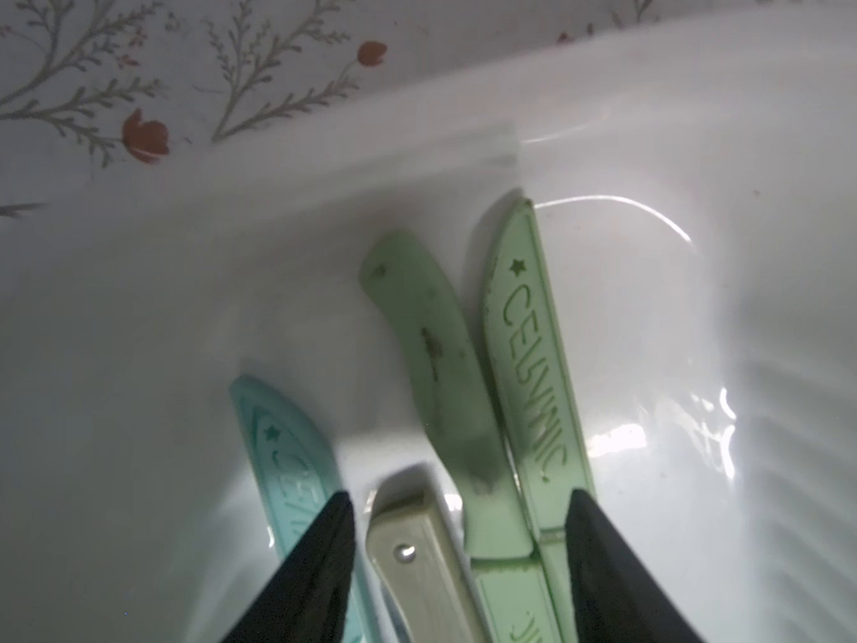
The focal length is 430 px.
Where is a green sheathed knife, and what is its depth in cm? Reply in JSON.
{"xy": [527, 350], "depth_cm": 10.7}
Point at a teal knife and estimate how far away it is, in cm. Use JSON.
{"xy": [284, 457], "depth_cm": 11.0}
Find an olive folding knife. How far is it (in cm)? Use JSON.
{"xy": [415, 555], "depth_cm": 11.4}
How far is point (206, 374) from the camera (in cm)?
11.3
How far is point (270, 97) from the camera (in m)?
0.103
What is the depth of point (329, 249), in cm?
10.8
